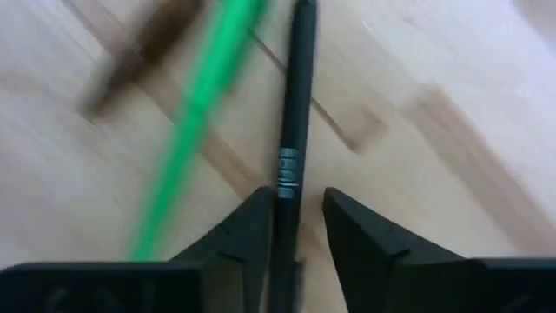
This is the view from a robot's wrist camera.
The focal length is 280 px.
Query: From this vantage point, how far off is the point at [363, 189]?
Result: 0.102 metres.
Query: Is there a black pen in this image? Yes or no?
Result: Yes.
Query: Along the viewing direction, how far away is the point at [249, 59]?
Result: 0.091 metres.
